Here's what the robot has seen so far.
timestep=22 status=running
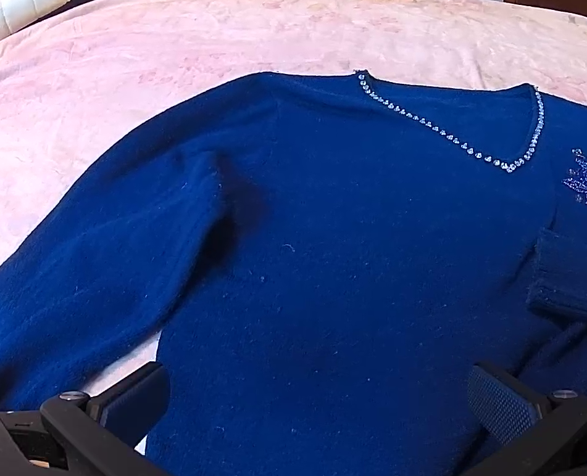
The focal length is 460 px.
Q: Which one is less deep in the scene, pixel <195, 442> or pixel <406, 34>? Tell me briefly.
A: Pixel <195, 442> is in front.
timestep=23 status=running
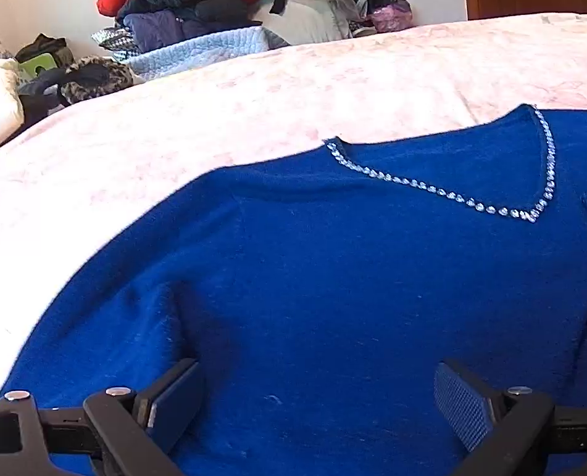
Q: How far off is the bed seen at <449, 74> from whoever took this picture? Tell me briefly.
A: 18.0 inches from the camera.
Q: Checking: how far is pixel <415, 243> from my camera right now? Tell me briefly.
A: Approximately 9.5 inches.
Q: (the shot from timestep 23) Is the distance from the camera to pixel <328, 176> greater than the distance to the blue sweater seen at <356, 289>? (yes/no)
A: Yes.
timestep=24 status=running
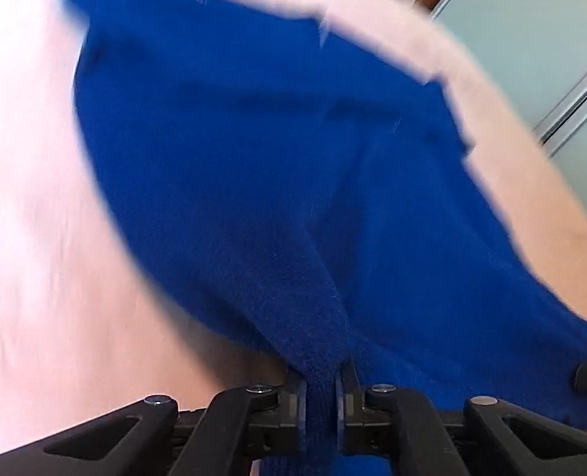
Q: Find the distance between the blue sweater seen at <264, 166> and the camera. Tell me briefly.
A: Close to 11.2 inches.
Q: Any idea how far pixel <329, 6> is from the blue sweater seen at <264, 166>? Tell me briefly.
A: approx 17.5 inches
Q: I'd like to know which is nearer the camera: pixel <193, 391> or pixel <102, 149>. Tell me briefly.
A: Pixel <193, 391> is closest.
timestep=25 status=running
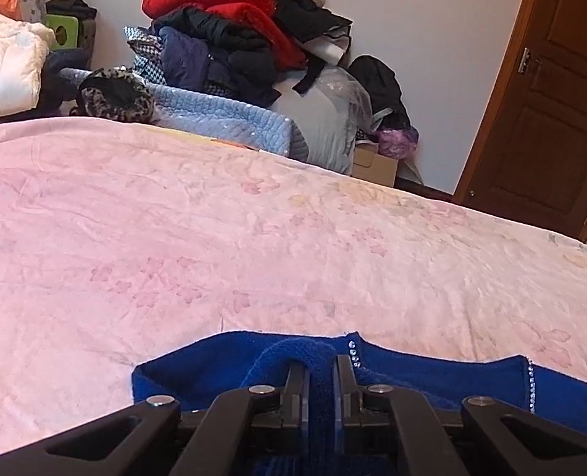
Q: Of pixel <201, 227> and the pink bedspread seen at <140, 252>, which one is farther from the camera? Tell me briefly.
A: I'd go with pixel <201, 227>.
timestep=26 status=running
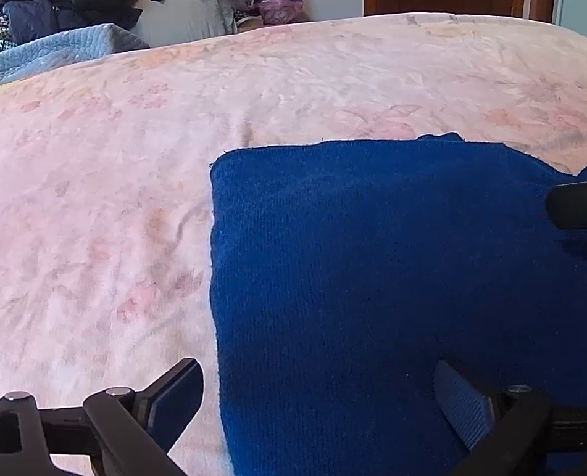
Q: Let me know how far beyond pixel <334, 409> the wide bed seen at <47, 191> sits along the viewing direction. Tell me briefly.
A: 7.1 inches behind.
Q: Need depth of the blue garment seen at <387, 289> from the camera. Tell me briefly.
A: 6.4 inches.
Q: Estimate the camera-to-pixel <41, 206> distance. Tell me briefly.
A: Its depth is about 11.8 inches.
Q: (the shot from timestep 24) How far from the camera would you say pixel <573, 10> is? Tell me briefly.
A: Approximately 39.3 inches.
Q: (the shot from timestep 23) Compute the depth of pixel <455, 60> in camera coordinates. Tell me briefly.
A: 19.5 inches.
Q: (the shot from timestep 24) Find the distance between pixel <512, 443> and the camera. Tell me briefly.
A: Around 2.7 inches.
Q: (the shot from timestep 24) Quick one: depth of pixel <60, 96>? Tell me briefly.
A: The camera is 9.2 inches from pixel <60, 96>.
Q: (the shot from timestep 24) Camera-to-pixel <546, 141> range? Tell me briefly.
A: Estimated at 41.0 inches.
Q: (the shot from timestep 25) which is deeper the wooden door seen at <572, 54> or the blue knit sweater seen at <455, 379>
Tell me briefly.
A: The wooden door is further away.
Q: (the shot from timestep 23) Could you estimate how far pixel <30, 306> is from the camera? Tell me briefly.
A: Roughly 10.7 inches.
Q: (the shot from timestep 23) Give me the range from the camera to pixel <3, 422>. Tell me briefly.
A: Maybe 3.1 inches.
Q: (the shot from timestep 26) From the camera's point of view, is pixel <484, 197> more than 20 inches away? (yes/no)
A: No.
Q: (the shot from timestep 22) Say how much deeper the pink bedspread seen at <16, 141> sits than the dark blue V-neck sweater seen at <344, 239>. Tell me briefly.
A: It's 3.9 inches deeper.
